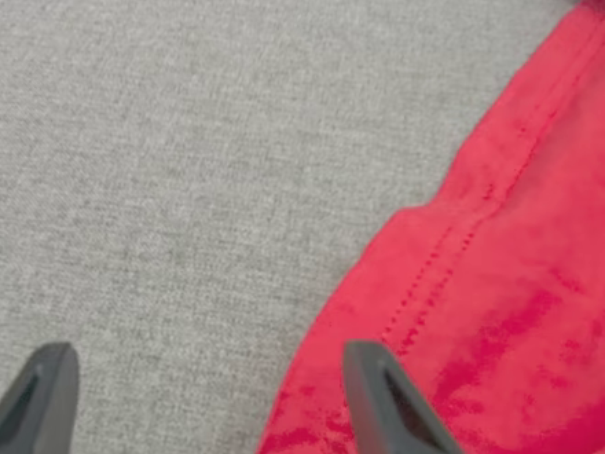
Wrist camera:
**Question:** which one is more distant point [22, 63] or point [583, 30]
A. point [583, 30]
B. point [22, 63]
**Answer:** A

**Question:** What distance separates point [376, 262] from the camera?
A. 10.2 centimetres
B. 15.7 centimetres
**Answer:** B

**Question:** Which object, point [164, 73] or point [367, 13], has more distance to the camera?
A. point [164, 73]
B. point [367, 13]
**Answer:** B

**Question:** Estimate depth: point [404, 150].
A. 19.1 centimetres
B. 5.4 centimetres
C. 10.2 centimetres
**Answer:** A

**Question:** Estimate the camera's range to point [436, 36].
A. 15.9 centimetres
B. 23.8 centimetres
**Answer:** B

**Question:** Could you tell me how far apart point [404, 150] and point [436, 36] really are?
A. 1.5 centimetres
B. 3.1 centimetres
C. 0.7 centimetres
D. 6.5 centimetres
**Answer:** D

